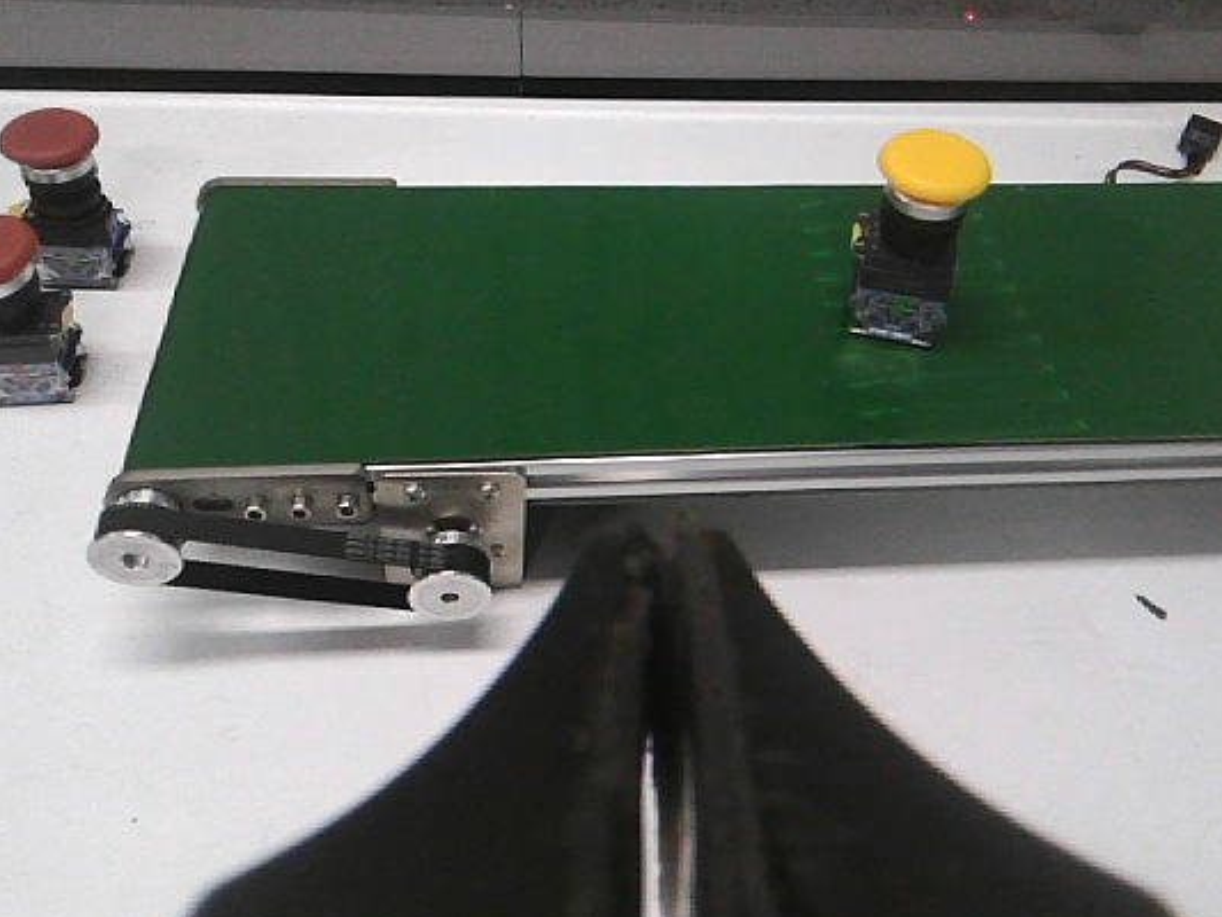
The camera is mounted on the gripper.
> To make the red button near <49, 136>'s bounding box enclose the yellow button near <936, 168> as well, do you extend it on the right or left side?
right
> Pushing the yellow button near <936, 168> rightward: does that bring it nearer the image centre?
no
